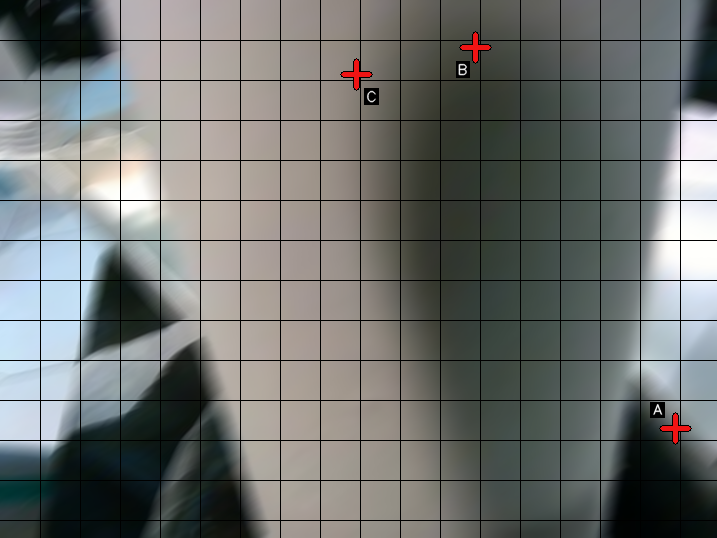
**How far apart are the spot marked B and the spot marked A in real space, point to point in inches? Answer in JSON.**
{"estimate_in": 2.2}

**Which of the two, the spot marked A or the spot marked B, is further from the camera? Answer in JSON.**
{"estimate": "spot marked A"}

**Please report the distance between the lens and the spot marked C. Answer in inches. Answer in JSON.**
{"estimate_in": 1.6}

